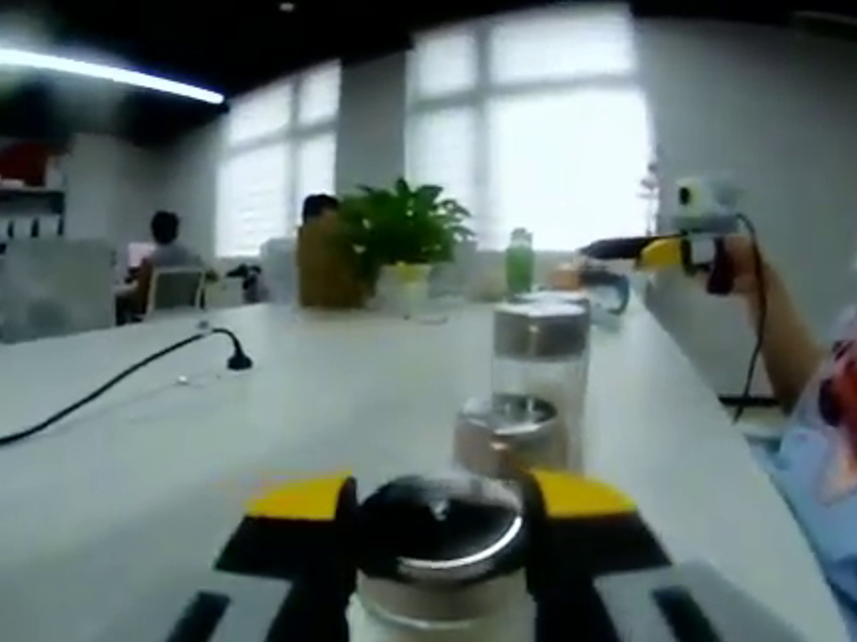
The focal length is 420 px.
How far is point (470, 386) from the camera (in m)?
0.47
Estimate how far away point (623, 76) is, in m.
2.31
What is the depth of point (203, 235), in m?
4.09
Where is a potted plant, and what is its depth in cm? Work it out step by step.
Pixel: (402, 229)
Opposite edges: (353, 247), (469, 220)
Apparent size = sqrt((469 - 353)**2 + (247 - 220)**2) = 119 px
Actual size ~ 33.4 cm
Depth = focal length * actual size / apparent size = 420 * 33.4 / 119 = 117.9 cm
